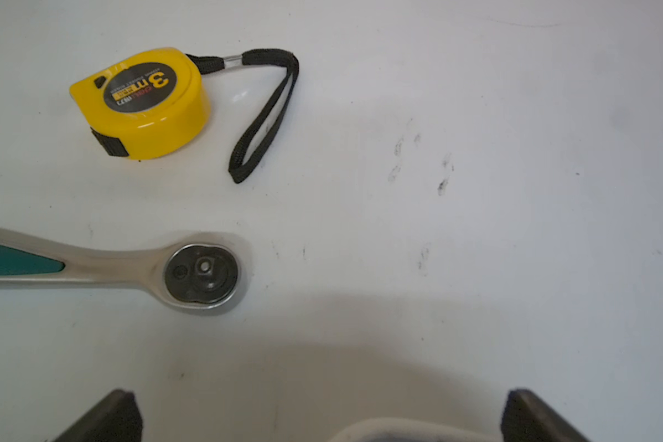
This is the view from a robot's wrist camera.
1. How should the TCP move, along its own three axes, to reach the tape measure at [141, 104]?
The gripper-frame move from the fingertips to the tape measure at [141, 104] is 8.4cm to the left, 4.7cm up and 11.2cm forward.
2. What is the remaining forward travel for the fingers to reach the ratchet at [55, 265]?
Along where the gripper points, the separation between its tips and the ratchet at [55, 265] is 6.5cm.
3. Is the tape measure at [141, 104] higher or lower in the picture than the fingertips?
The tape measure at [141, 104] is higher in the picture.
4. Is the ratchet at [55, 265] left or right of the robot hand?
The ratchet at [55, 265] lies to the gripper's left.
